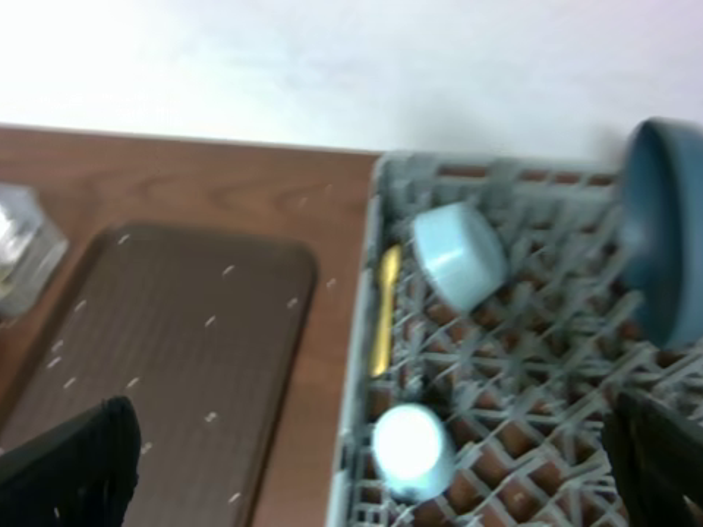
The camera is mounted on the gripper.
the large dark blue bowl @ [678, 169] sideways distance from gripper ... Right by 23 centimetres
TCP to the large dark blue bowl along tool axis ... 28 centimetres
